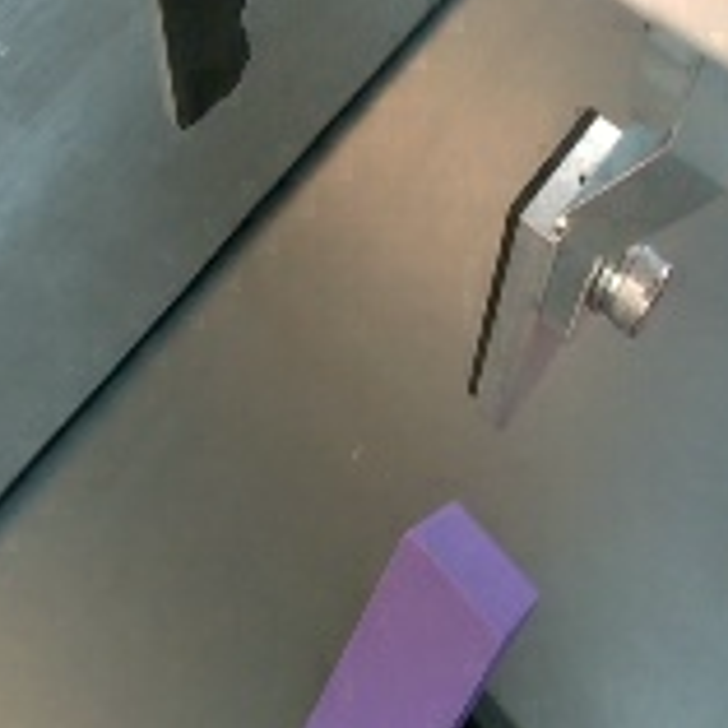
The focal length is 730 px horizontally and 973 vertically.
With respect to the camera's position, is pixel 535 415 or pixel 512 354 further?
pixel 535 415

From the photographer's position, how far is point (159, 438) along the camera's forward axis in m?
0.30

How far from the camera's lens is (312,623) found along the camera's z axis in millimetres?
269

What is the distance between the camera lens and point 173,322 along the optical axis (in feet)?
1.05

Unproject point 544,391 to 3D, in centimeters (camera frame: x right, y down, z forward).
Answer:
(7.1, 0.8, 29.4)

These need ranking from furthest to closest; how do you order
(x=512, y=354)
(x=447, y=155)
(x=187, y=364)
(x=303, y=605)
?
(x=447, y=155)
(x=187, y=364)
(x=303, y=605)
(x=512, y=354)

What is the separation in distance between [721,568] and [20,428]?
272 mm

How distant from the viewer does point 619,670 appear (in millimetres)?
257

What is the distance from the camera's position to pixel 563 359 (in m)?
0.30

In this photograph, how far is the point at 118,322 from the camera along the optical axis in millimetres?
305

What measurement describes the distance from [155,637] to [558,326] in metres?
0.20

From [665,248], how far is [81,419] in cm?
25.6

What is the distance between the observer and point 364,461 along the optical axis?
0.29 meters

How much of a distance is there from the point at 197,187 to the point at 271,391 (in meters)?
0.08

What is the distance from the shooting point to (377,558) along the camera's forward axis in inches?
10.88

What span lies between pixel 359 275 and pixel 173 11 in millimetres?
188

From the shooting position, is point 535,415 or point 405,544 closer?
point 405,544

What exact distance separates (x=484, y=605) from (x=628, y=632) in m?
0.11

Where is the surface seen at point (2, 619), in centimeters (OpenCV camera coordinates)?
(-14.5, 7.7, 27.7)

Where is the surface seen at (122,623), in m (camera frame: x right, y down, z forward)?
(-0.094, 0.076, 0.273)

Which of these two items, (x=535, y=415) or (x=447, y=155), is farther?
(x=447, y=155)

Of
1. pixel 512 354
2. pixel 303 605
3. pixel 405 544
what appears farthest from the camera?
pixel 303 605

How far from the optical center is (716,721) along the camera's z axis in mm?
249
